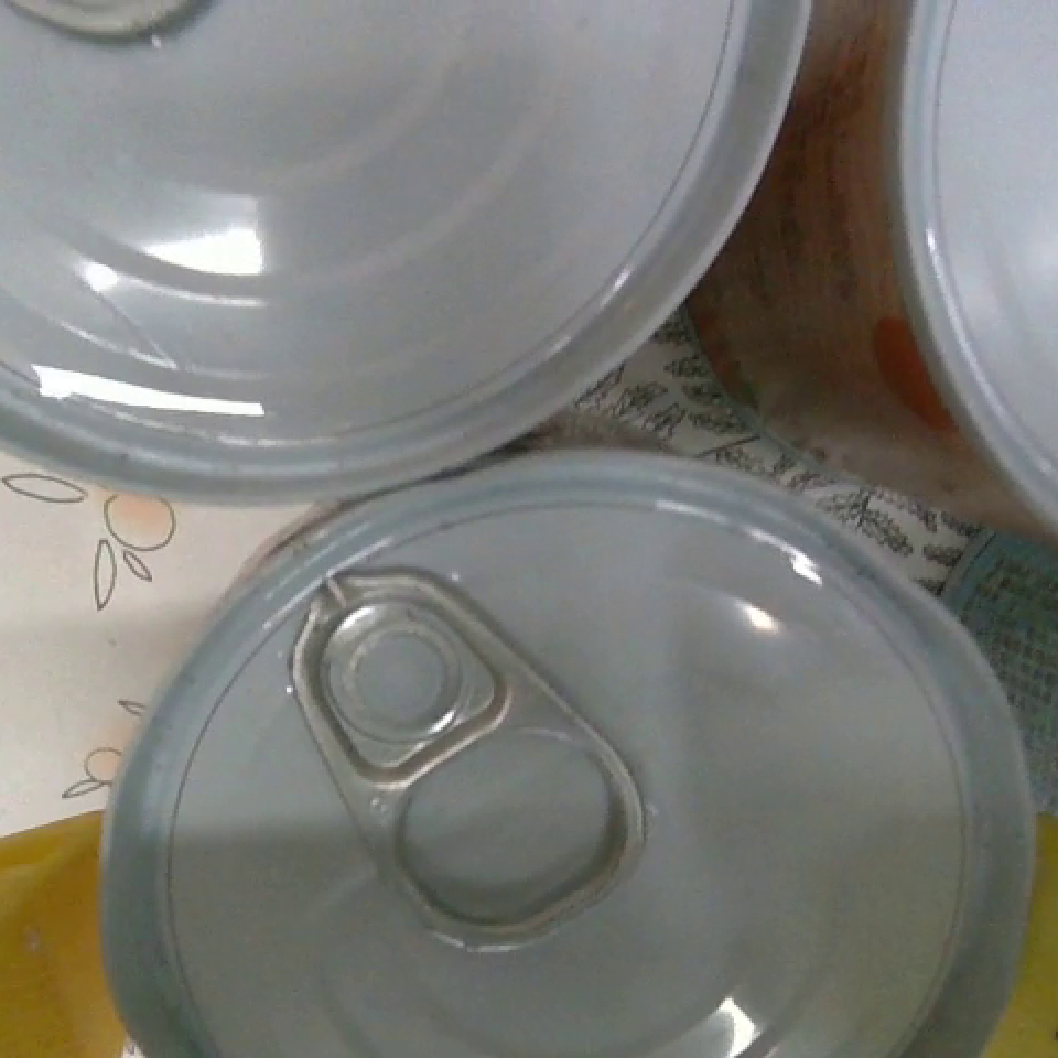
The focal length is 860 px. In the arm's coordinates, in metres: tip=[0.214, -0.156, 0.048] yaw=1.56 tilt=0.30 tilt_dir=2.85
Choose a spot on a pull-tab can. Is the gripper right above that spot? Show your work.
Pull-tab can: at (560, 772)
Where the gripper would land: (528, 844)
Error right in the picture ≈ 0.001 m
Error up in the picture ≈ 0.016 m
Picture right, in the arm's axes = (cos(yaw), sin(yaw)) = (cos(1.56), sin(1.56)) = (0.011, 1.000)
Picture up, in the arm's axes = (-sin(yaw), cos(yaw)) = (-1.000, 0.011)
Move = error right × picture right + error up × picture up = 0.001 × (0.011, 1.000) + 0.016 × (-1.000, 0.011) = (-0.016, 0.001) m
Target = tip + move = (0.214, -0.156) + (-0.016, 0.001) = (0.198, -0.155) m
Length of the move = √((-0.016)² + 0.001²) = 0.016 m
Lined up (within 0.02 m)? 0.016 < 0.02, so yes
